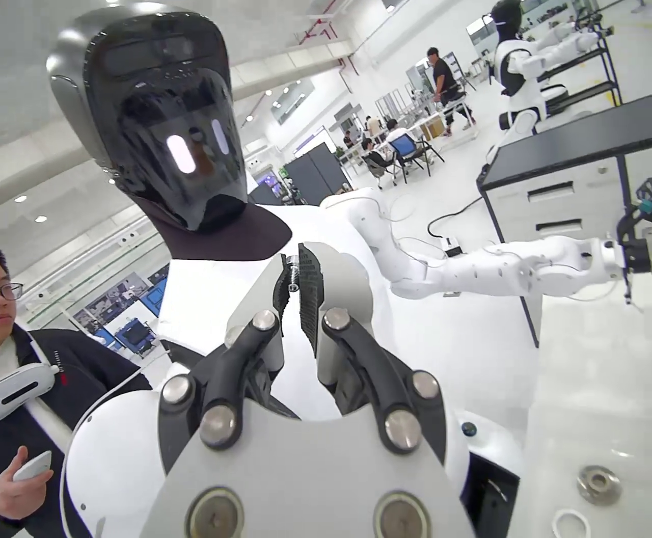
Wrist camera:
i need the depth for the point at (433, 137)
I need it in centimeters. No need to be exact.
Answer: 405
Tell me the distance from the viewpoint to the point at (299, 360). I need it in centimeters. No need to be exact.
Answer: 25
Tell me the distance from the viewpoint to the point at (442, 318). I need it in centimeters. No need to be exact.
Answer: 149
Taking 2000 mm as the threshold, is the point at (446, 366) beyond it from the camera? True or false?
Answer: false
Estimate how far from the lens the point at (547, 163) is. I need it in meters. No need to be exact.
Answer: 0.67
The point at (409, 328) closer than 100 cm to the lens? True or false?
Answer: false
